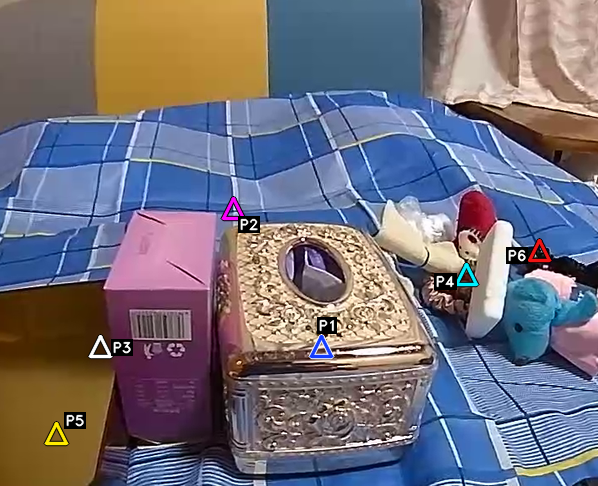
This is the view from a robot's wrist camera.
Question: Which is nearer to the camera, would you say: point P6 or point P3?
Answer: Point P3.

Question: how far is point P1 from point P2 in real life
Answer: 0.51 m.

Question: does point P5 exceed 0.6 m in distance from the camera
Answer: No.

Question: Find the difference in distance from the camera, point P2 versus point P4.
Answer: 0.24 m.

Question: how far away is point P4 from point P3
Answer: 0.37 m.

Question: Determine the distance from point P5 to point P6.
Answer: 0.52 m.

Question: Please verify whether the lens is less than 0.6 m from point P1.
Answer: Yes.

